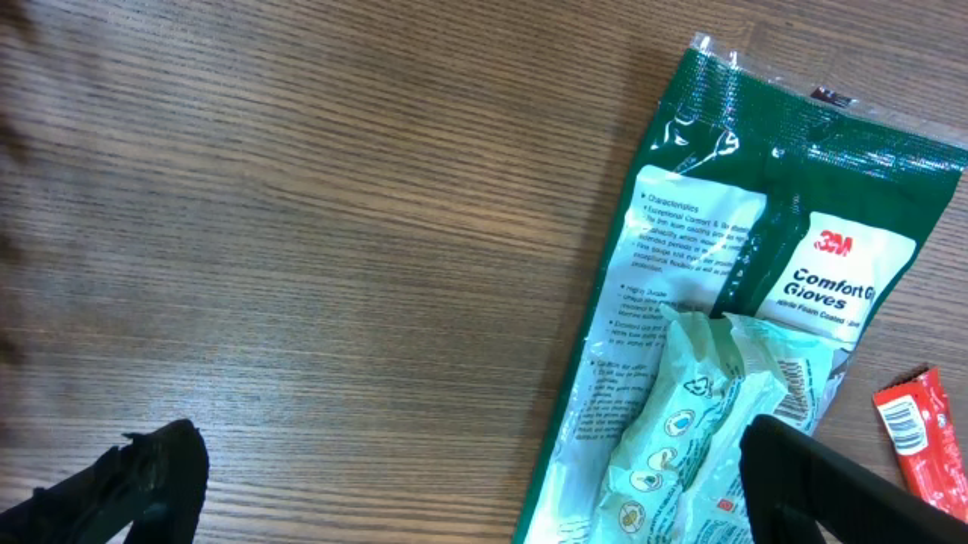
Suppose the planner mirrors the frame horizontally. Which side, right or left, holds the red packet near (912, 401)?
left
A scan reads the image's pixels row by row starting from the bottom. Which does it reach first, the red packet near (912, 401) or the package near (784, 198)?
the red packet
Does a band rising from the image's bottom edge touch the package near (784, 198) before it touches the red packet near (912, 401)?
no
